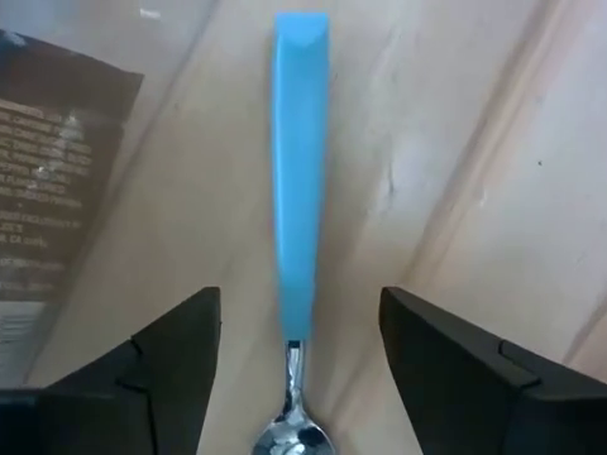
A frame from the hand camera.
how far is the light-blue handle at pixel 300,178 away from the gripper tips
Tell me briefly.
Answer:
Right now, the light-blue handle at pixel 300,178 is 3.4 cm from the gripper tips.
